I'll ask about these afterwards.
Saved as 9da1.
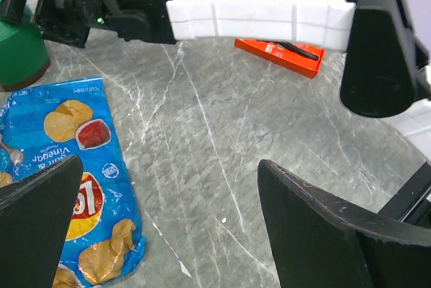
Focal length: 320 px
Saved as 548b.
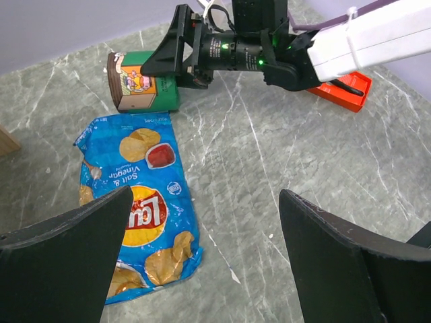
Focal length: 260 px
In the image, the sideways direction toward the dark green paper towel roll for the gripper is left.
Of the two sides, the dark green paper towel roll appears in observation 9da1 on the left.
